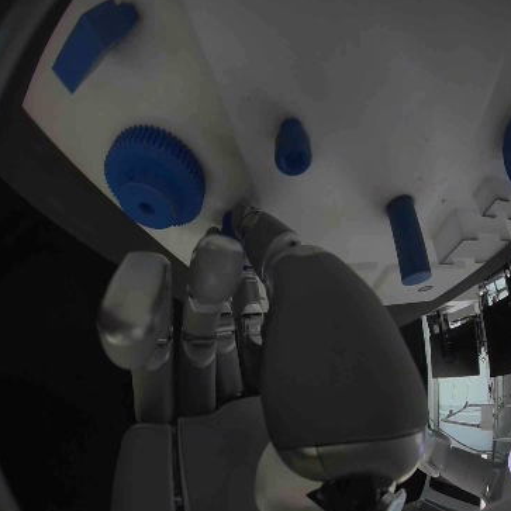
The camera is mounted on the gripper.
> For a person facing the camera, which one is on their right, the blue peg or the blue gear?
the blue gear
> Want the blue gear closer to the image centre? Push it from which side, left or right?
left
